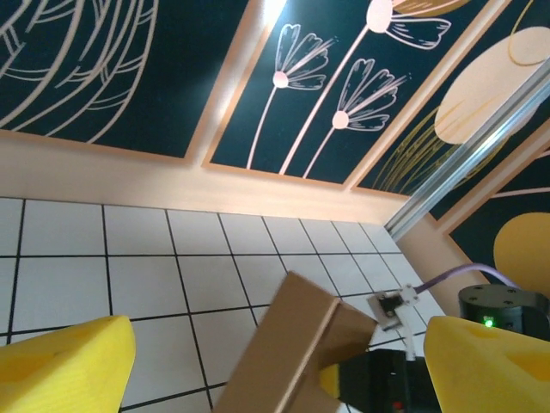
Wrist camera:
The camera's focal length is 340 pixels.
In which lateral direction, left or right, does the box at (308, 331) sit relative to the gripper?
right

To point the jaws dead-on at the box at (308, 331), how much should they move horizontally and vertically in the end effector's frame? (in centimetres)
right by 2.5, down by 13.2

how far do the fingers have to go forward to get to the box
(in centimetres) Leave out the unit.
12.6

